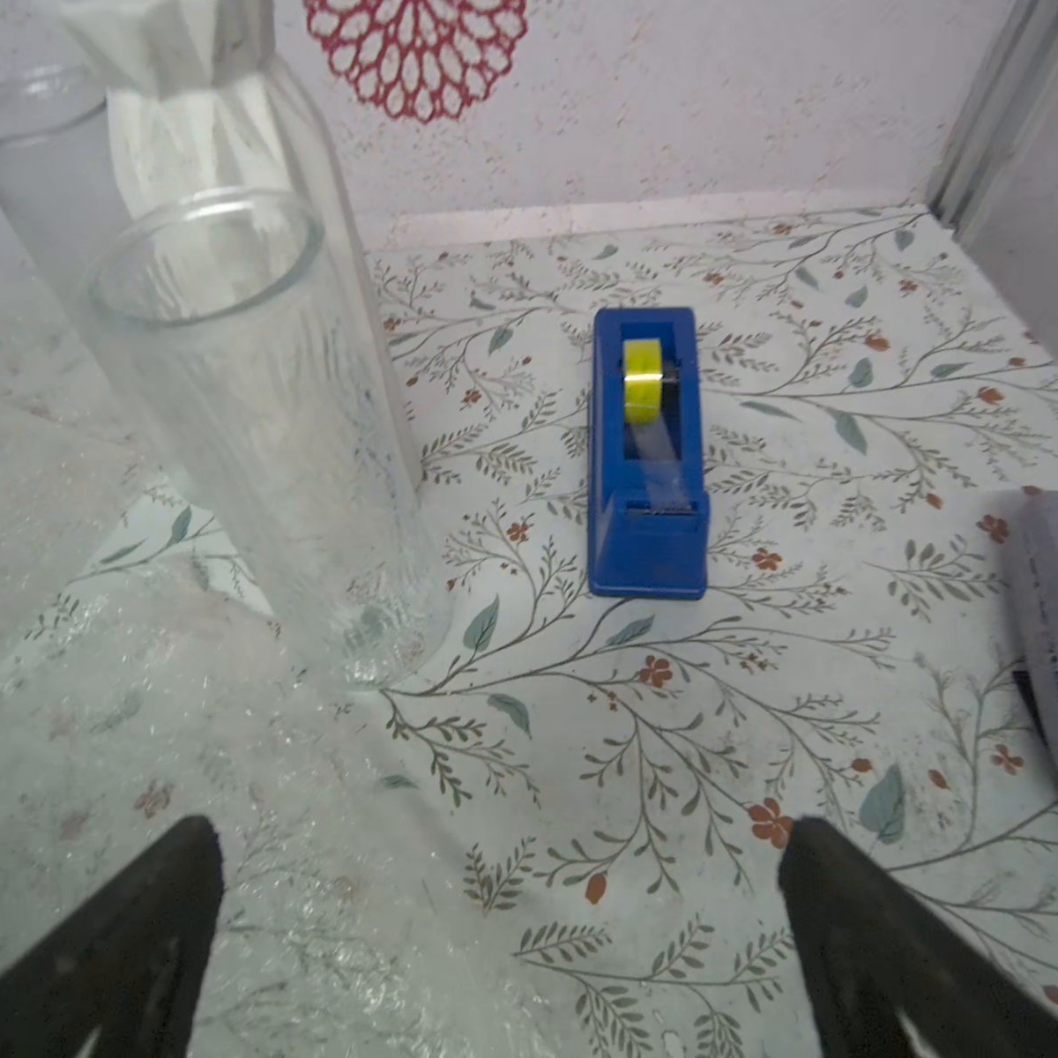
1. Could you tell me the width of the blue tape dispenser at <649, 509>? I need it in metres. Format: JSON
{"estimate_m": 0.056}
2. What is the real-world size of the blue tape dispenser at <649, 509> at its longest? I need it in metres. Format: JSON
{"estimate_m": 0.155}
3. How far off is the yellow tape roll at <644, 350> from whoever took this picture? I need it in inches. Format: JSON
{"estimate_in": 12.1}
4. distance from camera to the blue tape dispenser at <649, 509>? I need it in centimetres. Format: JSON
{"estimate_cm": 26.9}
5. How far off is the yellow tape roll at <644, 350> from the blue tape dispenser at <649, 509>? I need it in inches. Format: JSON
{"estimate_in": 3.4}
